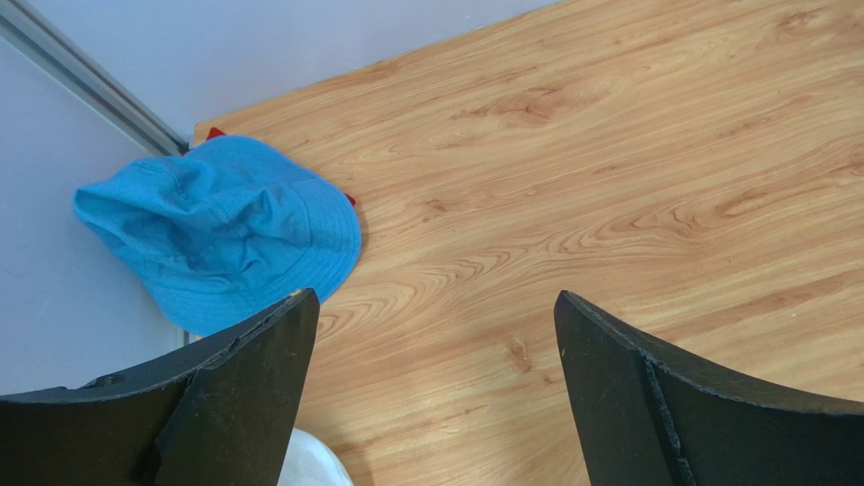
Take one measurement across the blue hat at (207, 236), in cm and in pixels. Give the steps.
Actual span ≈ 22.0 cm
Endpoints: (125, 262), (344, 195)
Span in pixels = √((344 - 125)² + (262 - 195)²) = 229 px
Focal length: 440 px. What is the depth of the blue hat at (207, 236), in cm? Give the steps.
Distance = focal length × actual span / span in pixels = 440 × 22.0 / 229 = 42.3 cm
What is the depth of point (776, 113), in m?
0.453
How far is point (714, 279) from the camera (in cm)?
39.8
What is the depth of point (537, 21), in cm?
56.5
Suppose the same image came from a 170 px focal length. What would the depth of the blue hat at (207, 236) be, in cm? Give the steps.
Distance = focal length × actual span / span in pixels = 170 × 22.0 / 229 = 16.3 cm
